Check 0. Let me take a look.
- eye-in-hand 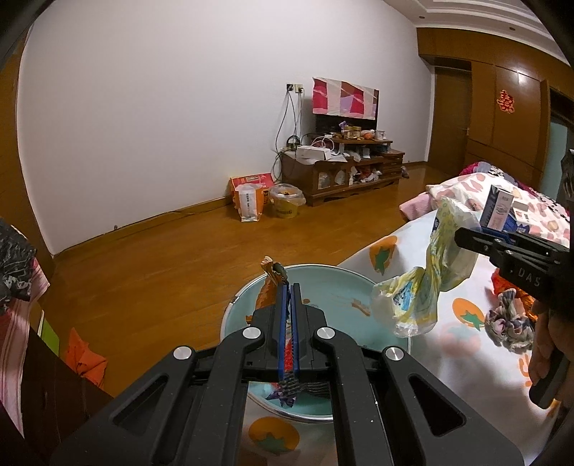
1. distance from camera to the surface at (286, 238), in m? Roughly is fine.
1.5 meters
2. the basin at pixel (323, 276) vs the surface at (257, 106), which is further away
the surface at (257, 106)
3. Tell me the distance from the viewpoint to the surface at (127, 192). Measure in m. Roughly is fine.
1.4 meters
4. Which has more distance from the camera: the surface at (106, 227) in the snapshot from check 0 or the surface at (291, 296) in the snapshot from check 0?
the surface at (106, 227) in the snapshot from check 0
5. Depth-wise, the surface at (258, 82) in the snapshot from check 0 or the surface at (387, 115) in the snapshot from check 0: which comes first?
the surface at (258, 82) in the snapshot from check 0
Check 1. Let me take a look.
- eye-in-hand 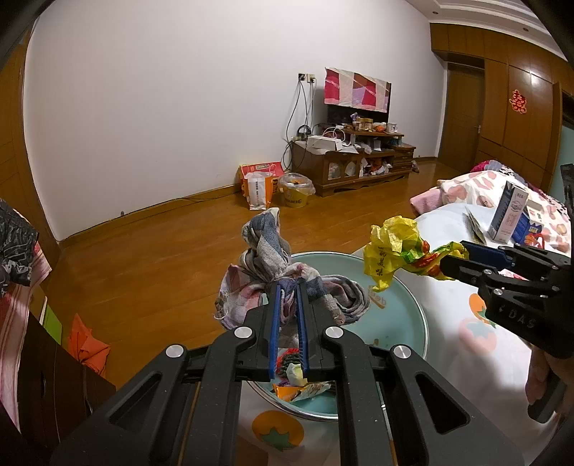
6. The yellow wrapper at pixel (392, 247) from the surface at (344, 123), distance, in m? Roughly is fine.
2.1 meters
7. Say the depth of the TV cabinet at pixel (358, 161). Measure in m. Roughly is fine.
1.9 meters
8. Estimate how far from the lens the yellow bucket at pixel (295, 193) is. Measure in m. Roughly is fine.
1.6 meters
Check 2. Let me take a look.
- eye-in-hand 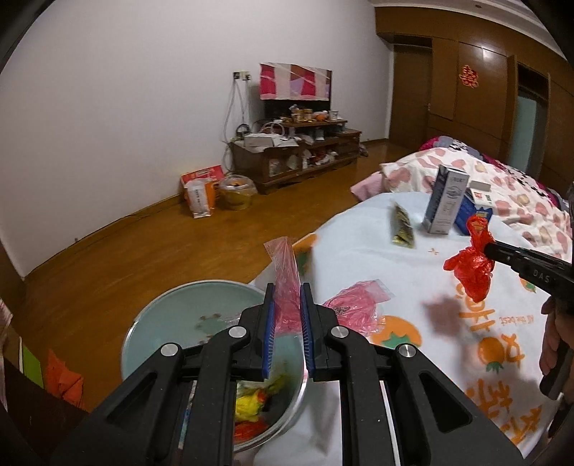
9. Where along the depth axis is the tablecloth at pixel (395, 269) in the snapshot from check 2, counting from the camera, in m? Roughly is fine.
0.3 meters
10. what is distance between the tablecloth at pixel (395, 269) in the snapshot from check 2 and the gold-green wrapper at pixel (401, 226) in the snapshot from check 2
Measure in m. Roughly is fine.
0.1 meters
